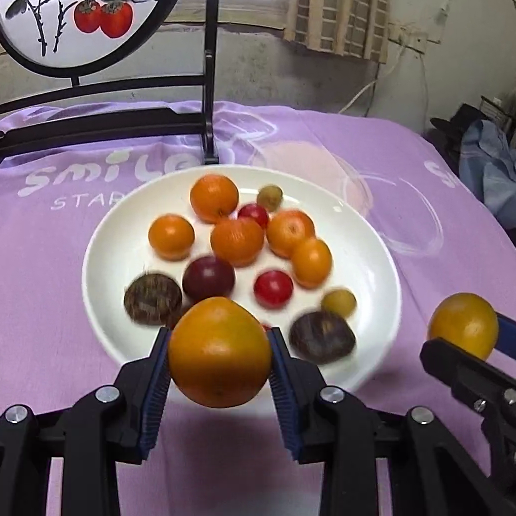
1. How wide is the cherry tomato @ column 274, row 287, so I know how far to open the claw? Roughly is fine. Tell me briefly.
About 3 cm.
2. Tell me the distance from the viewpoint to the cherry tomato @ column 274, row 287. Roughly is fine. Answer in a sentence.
It's about 22 cm away.
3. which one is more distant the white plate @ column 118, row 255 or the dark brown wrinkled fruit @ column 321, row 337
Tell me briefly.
The white plate.
